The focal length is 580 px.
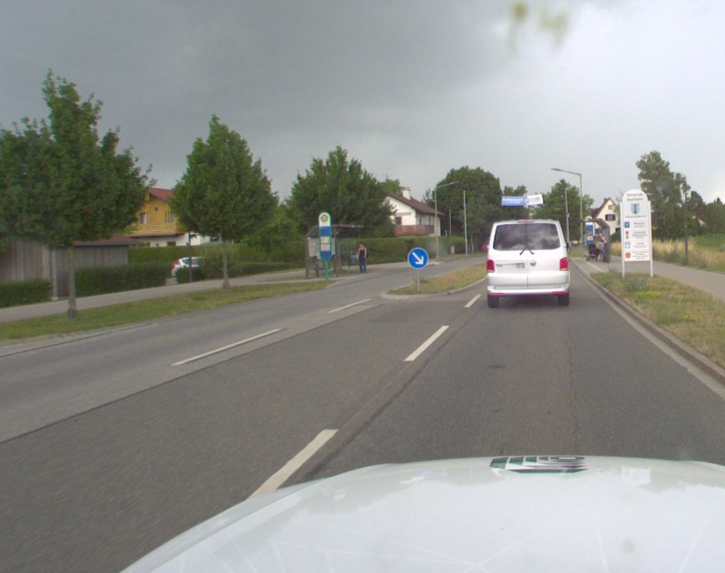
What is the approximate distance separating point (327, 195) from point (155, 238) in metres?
34.8

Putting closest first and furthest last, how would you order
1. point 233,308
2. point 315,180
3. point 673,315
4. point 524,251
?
point 673,315 → point 524,251 → point 233,308 → point 315,180

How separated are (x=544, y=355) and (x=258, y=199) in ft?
62.8

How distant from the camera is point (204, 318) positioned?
15.4 m

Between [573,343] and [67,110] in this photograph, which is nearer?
[573,343]

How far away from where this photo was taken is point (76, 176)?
56.8ft

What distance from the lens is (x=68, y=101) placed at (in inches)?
725

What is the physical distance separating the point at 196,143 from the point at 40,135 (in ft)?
26.1

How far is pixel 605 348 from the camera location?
7392 mm

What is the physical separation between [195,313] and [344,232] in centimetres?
1725

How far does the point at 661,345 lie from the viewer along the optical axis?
736 cm

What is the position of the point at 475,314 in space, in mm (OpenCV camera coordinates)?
(2359, 592, 11844)

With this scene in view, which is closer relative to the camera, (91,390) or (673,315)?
(91,390)

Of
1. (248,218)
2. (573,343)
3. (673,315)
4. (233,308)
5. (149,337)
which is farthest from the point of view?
(248,218)

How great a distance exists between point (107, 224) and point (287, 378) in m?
12.8

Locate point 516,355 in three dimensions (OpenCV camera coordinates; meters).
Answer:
(2.04, 0.92, 7.46)

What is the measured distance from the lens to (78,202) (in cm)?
1747

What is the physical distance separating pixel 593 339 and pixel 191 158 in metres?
19.8

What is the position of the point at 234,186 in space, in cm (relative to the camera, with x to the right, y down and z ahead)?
(-450, -380, 2417)

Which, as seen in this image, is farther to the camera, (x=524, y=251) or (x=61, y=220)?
(x=61, y=220)

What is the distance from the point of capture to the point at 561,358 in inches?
278

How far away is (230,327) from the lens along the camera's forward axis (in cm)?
1288

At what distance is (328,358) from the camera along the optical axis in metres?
8.30
